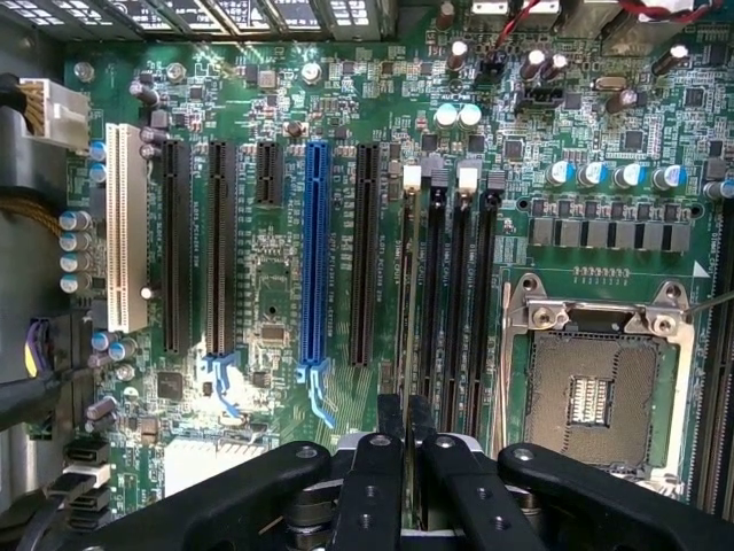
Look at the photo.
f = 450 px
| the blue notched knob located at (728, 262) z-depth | can't see any blue notched knob |
